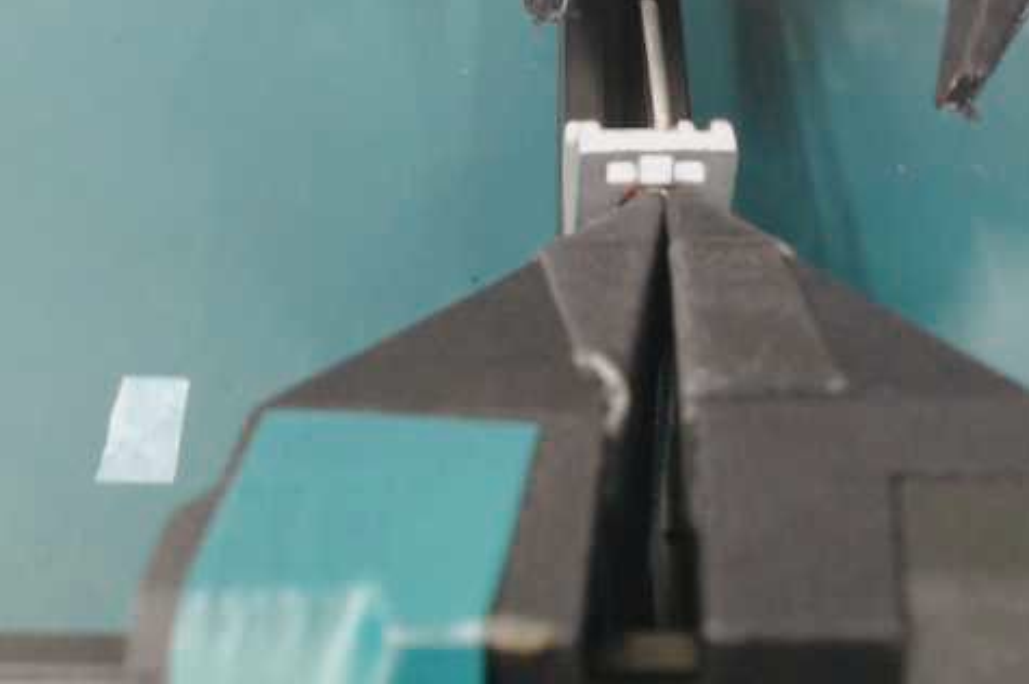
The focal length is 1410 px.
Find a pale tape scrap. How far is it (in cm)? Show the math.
Location: (144, 429)
Opposite edges: (106, 425), (183, 436)
Apparent span = √((183 - 106)² + (436 - 425)²) = 78 px
Actual span ≈ 1.2 cm
Depth = focal length × actual span / apparent span = 1410 × 1.2 / 78 = 21.7 cm
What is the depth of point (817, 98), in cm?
27.0
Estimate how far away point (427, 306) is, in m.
0.23
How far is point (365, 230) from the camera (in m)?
0.24
